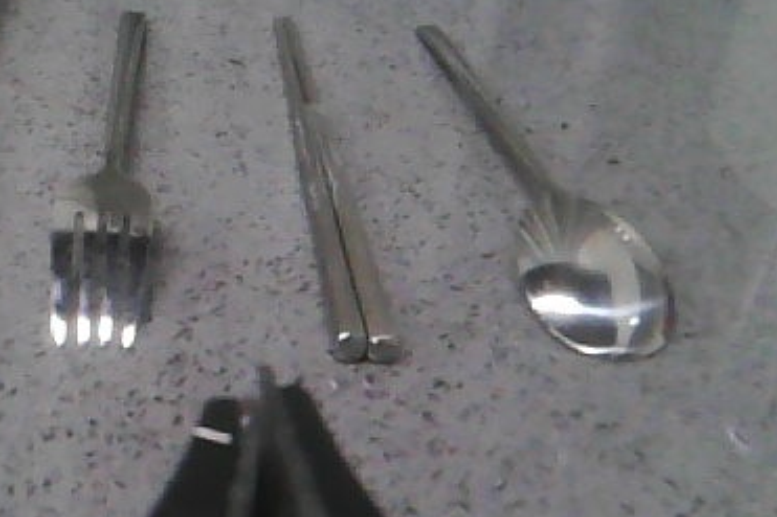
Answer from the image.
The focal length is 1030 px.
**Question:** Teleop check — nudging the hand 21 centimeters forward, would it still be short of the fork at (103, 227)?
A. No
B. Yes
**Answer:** A

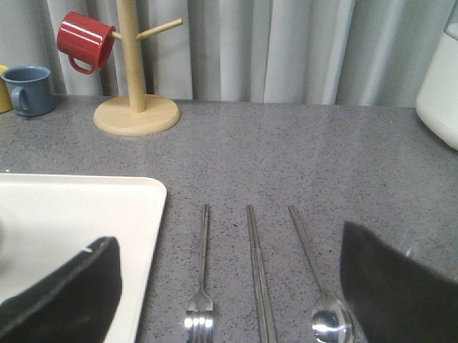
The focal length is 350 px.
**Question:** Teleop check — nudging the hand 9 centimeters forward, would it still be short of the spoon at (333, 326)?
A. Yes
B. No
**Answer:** A

